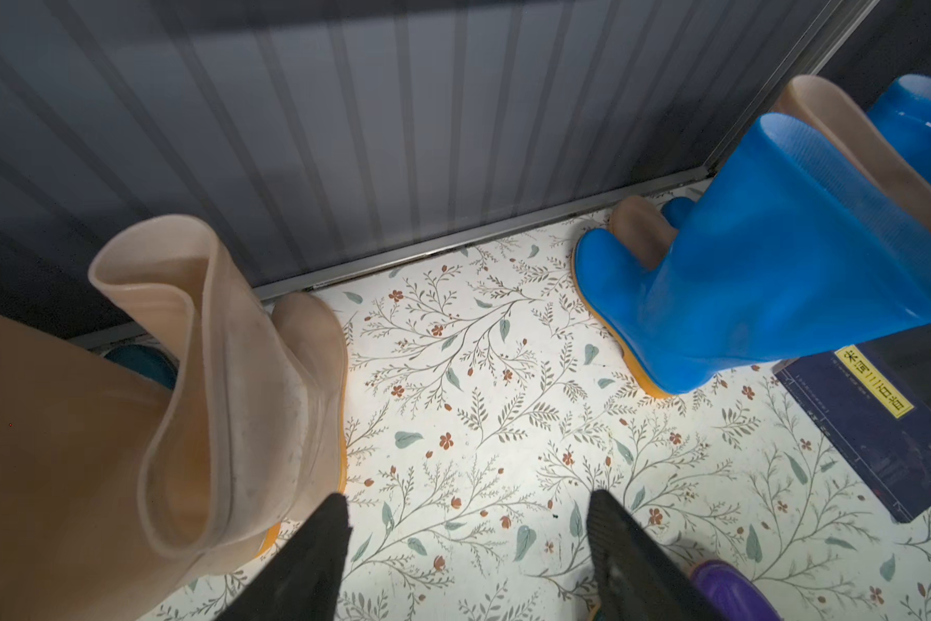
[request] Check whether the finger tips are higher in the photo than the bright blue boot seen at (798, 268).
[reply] no
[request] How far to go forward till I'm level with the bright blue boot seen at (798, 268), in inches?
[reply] 7.0
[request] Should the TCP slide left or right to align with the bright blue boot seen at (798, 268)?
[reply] right
